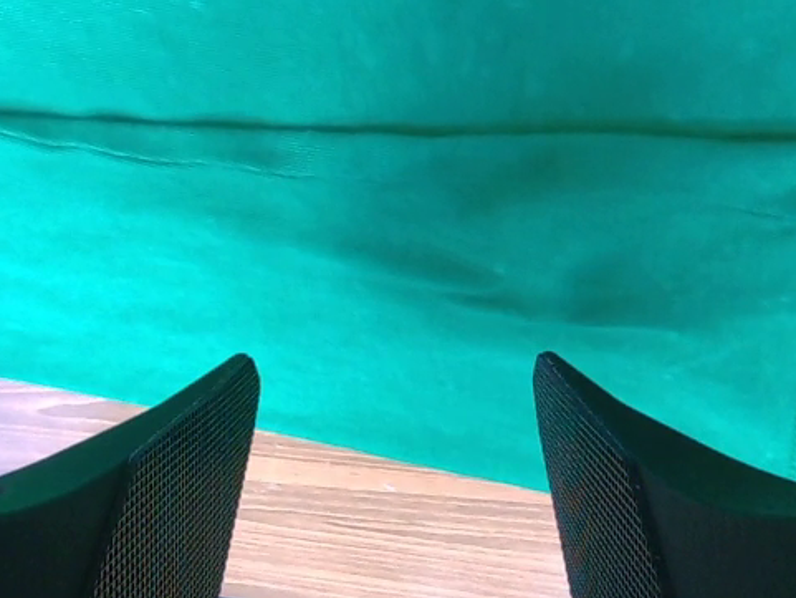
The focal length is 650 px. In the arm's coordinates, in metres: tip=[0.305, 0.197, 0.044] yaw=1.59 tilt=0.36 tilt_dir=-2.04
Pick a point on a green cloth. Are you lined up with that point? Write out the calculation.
Green cloth: pixel (398, 138)
Spot straight below the gripper: (430, 286)
Error right in the picture ≈ -0.007 m
Error up in the picture ≈ 0.043 m
Picture right, in the arm's axes = (cos(yaw), sin(yaw)) = (cos(1.59), sin(1.59)) = (-0.019, 1.000)
Picture up, in the arm's axes = (-sin(yaw), cos(yaw)) = (-1.000, -0.019)
Move = error right × picture right + error up × picture up = -0.007 × (-0.019, 1.000) + 0.043 × (-1.000, -0.019) = (-0.043, -0.008) m
Goal = tip + move = (0.305, 0.197) + (-0.043, -0.008) = (0.262, 0.189) m
Length of the move = √((-0.043)² + (-0.008)²) = 0.044 m
Lined up (within 0.02 m)? 0.044 ≥ 0.02, so no
